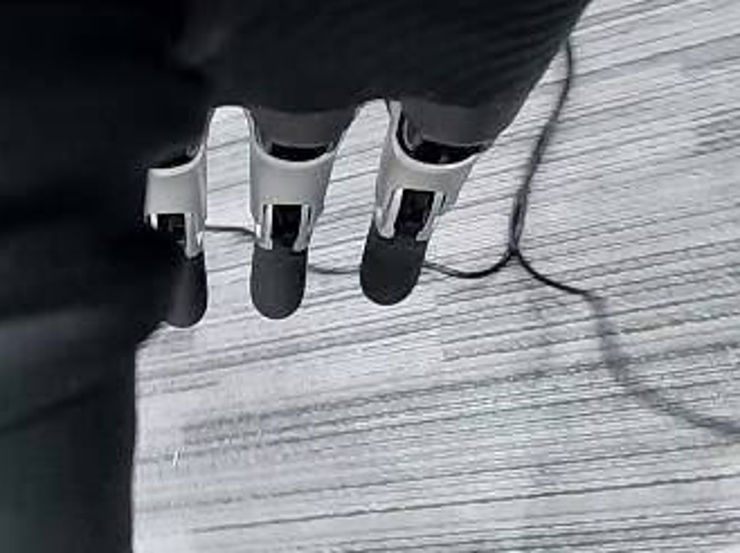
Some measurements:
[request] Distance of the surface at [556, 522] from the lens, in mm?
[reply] 532 millimetres
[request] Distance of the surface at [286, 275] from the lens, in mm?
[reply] 185 millimetres
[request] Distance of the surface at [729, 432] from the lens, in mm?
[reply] 540 millimetres
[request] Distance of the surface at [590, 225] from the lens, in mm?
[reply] 602 millimetres
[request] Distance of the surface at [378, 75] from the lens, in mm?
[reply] 92 millimetres
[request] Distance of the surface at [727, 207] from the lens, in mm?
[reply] 592 millimetres
